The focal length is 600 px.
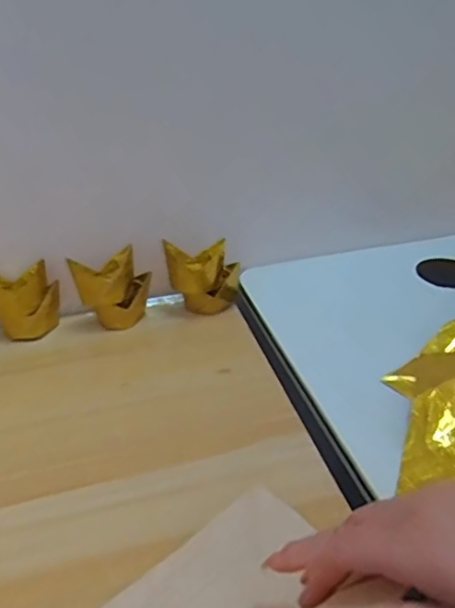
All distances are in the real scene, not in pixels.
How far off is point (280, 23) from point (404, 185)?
0.210 metres

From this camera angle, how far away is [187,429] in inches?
17.09

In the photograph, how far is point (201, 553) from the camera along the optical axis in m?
0.348

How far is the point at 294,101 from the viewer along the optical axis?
2.054 feet

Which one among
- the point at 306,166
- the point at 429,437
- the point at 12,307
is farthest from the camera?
the point at 306,166

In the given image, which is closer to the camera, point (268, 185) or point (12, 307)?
point (12, 307)

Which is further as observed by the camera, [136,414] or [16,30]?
[16,30]

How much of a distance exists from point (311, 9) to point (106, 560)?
0.472 metres

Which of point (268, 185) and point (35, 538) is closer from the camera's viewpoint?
point (35, 538)

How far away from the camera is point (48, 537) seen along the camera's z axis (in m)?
0.361

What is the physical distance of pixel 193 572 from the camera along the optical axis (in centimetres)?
34.1

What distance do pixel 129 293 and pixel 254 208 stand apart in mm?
268

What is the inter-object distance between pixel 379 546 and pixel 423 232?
1.501 feet

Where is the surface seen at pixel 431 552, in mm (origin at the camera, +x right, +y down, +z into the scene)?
(90, 110, 275)

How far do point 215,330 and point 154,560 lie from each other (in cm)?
23.0

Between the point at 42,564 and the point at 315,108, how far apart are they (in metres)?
0.486

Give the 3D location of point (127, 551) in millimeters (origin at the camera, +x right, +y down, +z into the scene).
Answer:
(-58, 142, 351)

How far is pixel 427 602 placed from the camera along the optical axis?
265mm

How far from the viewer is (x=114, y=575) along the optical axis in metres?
0.339

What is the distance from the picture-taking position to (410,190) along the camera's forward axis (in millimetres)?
633

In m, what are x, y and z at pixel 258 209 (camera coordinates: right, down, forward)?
(0.039, -0.119, 0.750)

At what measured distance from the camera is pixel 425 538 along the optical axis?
28.1cm

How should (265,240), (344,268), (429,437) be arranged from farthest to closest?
(265,240)
(344,268)
(429,437)
